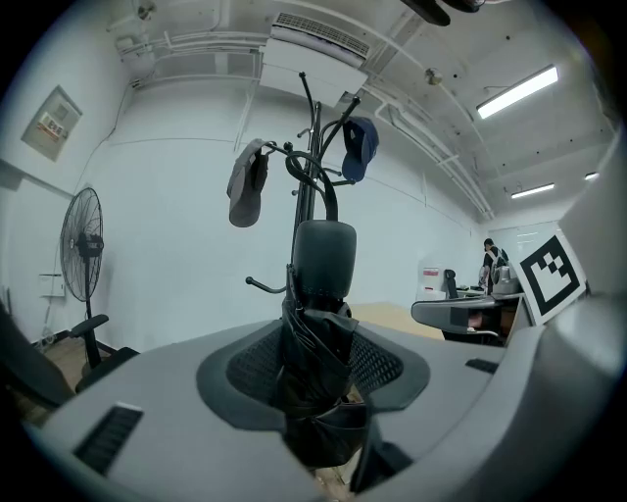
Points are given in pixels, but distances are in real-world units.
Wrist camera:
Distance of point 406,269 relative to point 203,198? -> It's about 97.1 inches.
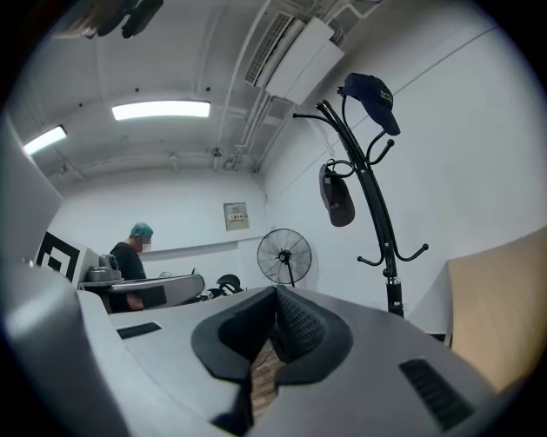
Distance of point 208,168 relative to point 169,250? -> It's about 75.9 inches.
